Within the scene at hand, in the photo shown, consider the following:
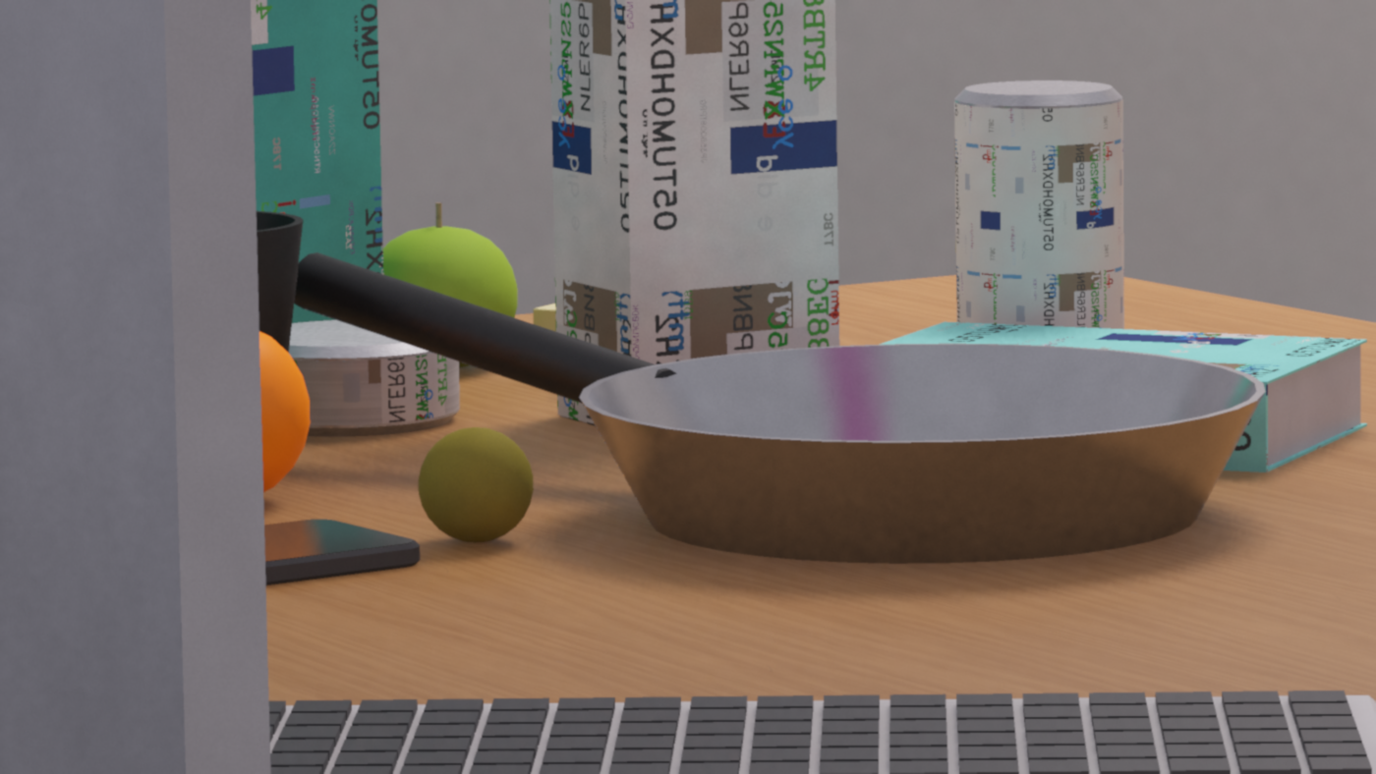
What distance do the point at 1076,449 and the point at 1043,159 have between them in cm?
37.2

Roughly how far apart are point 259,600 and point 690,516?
32.75 inches

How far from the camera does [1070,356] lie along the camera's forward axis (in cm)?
234.7

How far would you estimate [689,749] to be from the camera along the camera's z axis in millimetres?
1769

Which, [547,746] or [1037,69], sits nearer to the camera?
[547,746]

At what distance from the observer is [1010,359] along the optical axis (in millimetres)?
2356

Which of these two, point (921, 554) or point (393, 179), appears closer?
point (921, 554)

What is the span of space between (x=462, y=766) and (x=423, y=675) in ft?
0.715

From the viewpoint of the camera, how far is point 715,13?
244.5cm

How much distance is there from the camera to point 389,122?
6.286 meters

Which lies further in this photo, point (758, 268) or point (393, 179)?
point (393, 179)

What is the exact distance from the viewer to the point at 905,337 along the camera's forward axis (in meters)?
2.470

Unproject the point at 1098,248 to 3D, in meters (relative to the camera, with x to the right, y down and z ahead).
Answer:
(0.161, -0.054, 2.512)

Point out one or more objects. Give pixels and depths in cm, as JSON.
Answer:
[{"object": "can", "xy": [1040, 204], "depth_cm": 250.2}, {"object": "pan", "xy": [860, 403], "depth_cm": 235.4}]

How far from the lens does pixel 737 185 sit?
8.067 ft

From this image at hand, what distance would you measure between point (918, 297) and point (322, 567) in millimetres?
739

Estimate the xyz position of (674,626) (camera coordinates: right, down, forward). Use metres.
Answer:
(-0.004, 0.077, 2.052)

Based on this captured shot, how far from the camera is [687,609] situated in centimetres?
208.2
